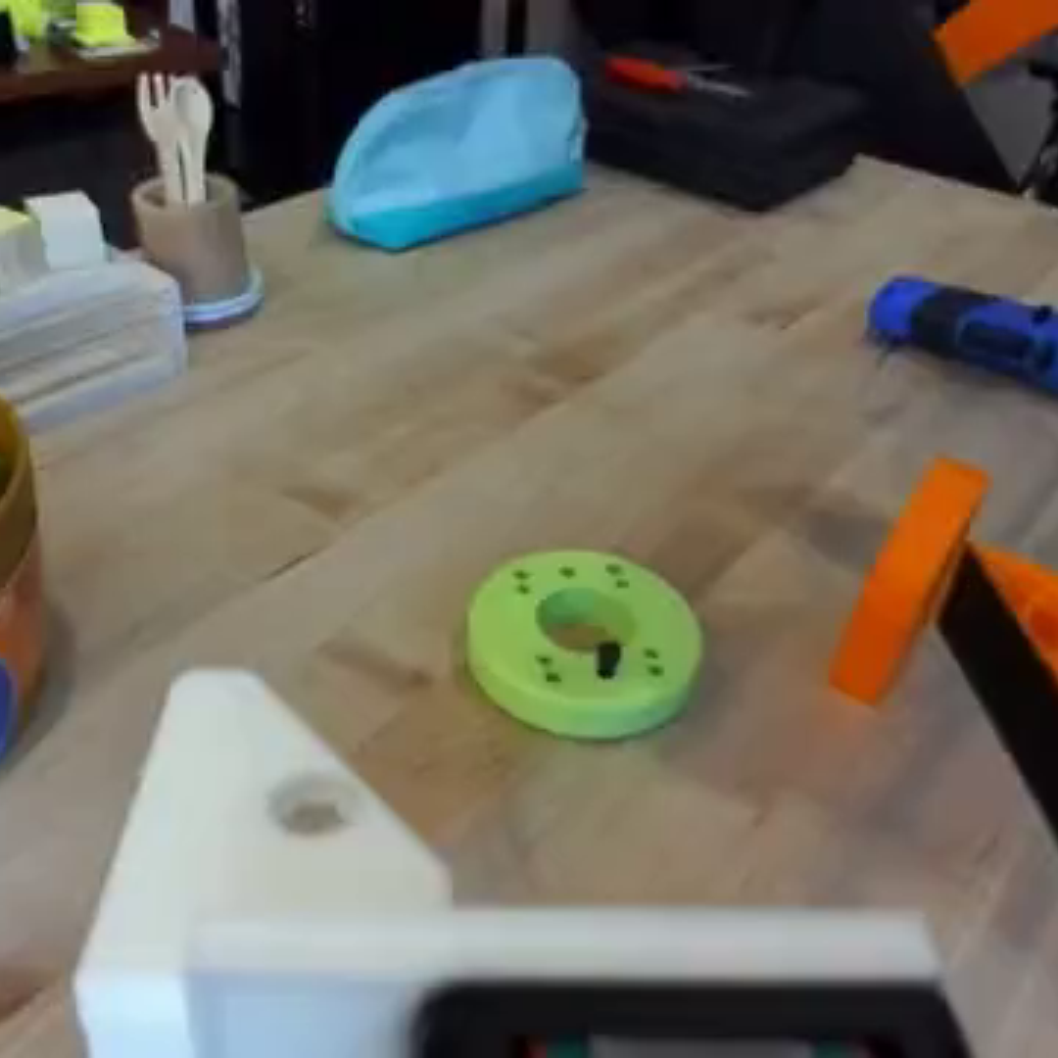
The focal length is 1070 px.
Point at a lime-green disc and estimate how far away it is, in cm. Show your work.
Position in the image: (580, 621)
Edge pixels: (468, 645), (700, 645)
Apparent span = 700 − 468 = 232 px
Actual span ≈ 8.7 cm
Distance = focal length × actual span / apparent span = 1070 × 8.7 / 232 = 40.1 cm
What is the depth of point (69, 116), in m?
3.396
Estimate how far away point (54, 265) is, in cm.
54.3
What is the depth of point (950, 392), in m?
0.602
